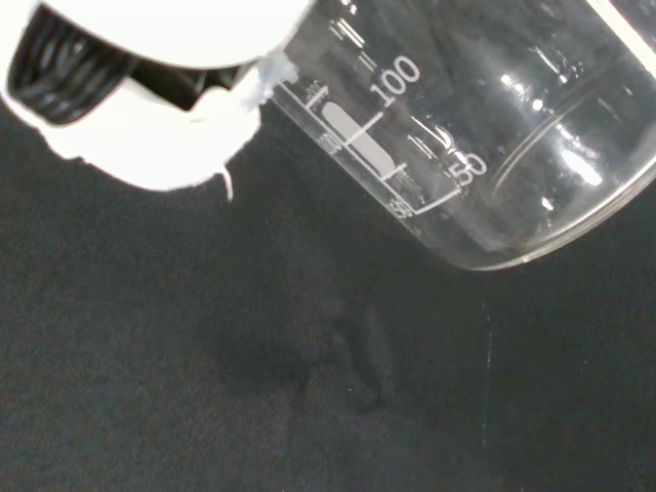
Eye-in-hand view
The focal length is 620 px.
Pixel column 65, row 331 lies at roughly 25.4 centimetres from the camera.
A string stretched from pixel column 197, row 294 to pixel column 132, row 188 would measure 5.1 centimetres.
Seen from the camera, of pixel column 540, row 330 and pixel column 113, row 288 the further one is pixel column 540, row 330.
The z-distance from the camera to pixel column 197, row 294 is 26.5 centimetres.
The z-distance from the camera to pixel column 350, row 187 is 27.6 centimetres.
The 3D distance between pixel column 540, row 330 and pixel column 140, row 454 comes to 19.0 centimetres.
